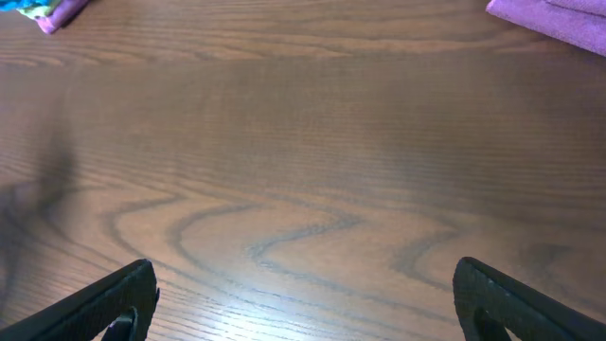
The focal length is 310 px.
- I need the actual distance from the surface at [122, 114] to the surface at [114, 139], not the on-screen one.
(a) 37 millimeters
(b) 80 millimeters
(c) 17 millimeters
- (a) 37 millimeters
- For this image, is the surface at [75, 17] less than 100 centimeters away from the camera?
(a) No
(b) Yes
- (b) Yes
